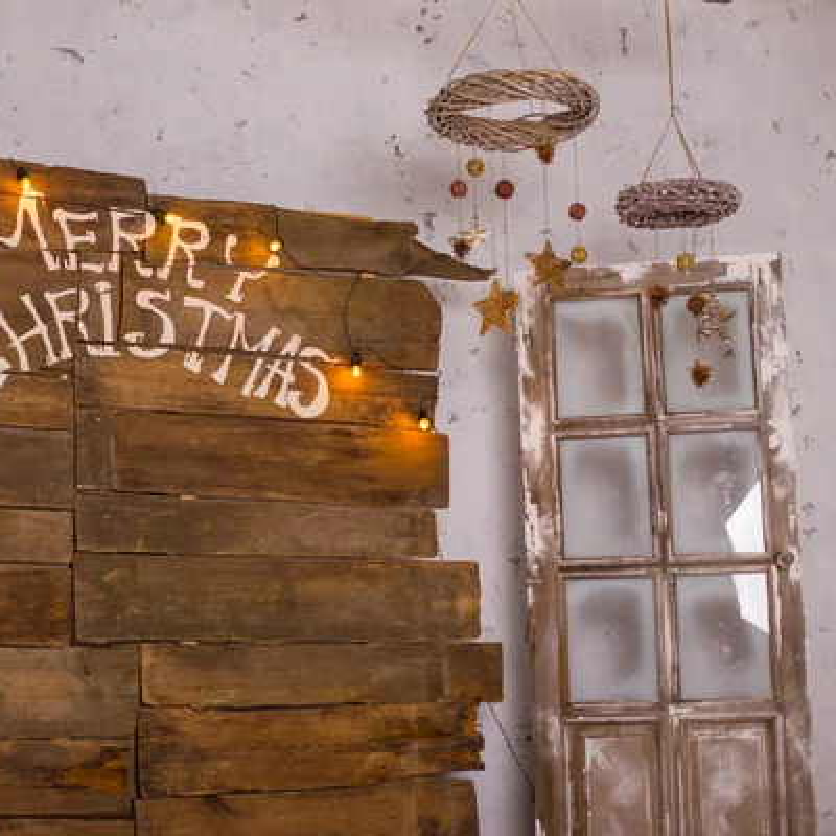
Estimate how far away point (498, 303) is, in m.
4.941
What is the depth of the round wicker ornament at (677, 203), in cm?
468.0
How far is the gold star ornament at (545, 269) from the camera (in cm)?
493.0
